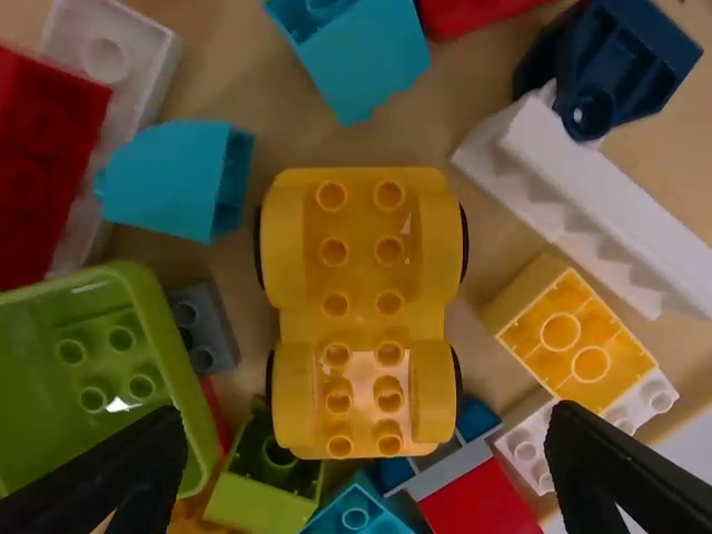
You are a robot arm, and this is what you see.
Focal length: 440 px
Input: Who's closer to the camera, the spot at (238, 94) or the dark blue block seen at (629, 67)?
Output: Closer: the dark blue block seen at (629, 67)
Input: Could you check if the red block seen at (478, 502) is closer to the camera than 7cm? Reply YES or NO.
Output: NO.
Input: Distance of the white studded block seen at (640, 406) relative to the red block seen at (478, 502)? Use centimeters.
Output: Somewhere around 7.0cm.
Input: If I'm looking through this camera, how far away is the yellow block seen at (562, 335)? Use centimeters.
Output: The yellow block seen at (562, 335) sits about 14.2cm away.
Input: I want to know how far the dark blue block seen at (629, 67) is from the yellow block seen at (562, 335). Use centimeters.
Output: I'd say 8.0cm.
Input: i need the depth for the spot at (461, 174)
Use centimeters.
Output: It's roughly 14.8cm from the lens.
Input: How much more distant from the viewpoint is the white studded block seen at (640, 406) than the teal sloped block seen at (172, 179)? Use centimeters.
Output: By about 4.5cm.
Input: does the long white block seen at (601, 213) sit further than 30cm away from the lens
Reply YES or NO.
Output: NO.
